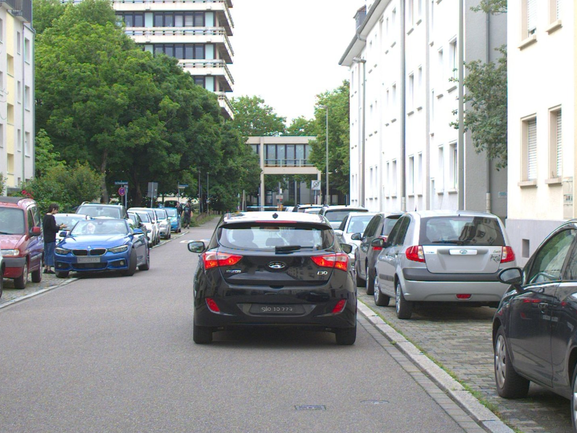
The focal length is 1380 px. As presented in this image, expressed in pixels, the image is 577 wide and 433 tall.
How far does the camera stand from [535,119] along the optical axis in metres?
30.6

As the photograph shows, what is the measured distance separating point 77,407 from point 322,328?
4.15m

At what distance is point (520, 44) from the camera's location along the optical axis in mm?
32419

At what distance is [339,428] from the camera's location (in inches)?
377

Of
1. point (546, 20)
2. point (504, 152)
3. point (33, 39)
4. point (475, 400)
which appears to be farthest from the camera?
point (33, 39)

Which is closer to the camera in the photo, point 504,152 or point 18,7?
point 504,152

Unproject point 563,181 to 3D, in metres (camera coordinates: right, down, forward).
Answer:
(5.60, -0.70, 28.07)

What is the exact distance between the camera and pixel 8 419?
10.1 m

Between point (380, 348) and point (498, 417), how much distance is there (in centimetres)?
526

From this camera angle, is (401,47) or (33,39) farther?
(33,39)

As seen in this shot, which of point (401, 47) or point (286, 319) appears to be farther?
point (401, 47)

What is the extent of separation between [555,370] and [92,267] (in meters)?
22.6

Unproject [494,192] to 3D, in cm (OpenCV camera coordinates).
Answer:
(587, -67, 3920)

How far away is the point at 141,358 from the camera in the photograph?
13.9 m

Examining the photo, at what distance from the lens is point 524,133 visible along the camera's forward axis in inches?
1262

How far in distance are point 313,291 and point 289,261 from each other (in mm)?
398

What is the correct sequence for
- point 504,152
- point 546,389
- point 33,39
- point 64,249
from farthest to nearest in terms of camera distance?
1. point 33,39
2. point 504,152
3. point 64,249
4. point 546,389

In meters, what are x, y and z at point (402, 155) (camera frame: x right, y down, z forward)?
(4.81, -2.56, 58.40)

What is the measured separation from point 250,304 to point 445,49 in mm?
34005

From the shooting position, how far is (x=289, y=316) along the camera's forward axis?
1416 centimetres

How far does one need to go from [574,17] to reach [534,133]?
15.2 feet

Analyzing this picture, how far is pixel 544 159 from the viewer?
1207 inches

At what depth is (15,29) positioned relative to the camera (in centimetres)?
7406
